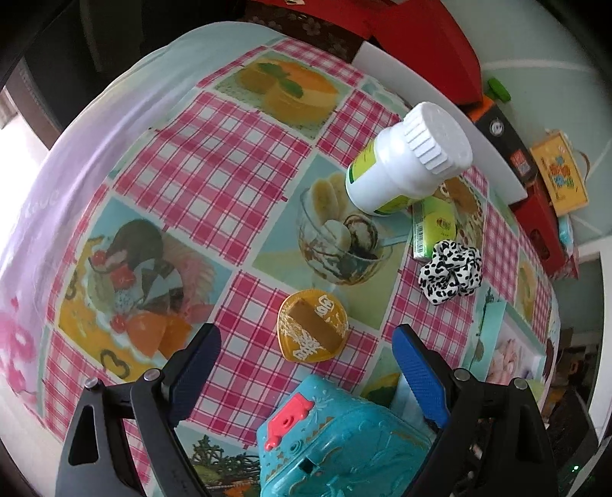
<question>Which is the closer of the two, the spot at (242, 325) or the spot at (282, 152)?</question>
<answer>The spot at (242, 325)</answer>
<question>I need to know which of the spot at (297, 88) and the spot at (119, 296) is farther from the camera.</question>
<answer>The spot at (297, 88)</answer>
<question>Which would the camera see as farther away: the spot at (345, 210) or the spot at (223, 314)?</question>
<answer>The spot at (345, 210)</answer>
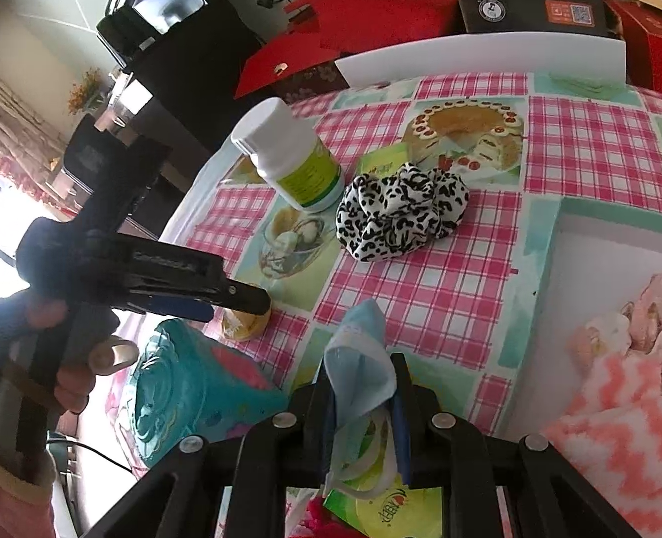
<question>Which is the closer of the two, the spot at (162, 273) or the spot at (377, 500)?</question>
<answer>The spot at (377, 500)</answer>
<question>I need to know which of the spot at (387, 168) and the spot at (439, 32) is farther from the camera.</question>
<answer>The spot at (439, 32)</answer>
<question>Which would the camera see as farther away: the spot at (335, 521) or the spot at (347, 303)?</question>
<answer>The spot at (347, 303)</answer>
